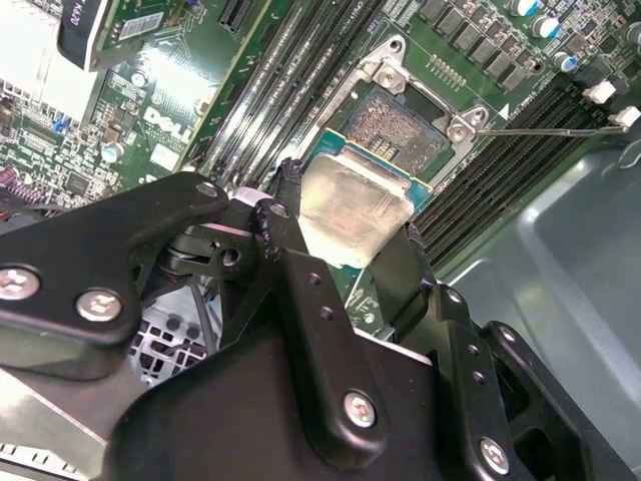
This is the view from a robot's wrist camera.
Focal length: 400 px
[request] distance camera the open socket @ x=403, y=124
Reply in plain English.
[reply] Looks like 20.2 cm.
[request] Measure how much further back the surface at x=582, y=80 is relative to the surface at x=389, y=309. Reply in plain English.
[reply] The gap is 3.7 cm.
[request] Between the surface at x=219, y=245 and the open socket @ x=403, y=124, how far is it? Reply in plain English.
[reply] Approximately 13.4 cm.
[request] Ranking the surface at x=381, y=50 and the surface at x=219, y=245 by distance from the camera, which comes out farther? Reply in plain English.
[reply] The surface at x=381, y=50 is more distant.
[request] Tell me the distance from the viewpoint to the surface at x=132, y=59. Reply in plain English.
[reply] Close to 18.9 cm.
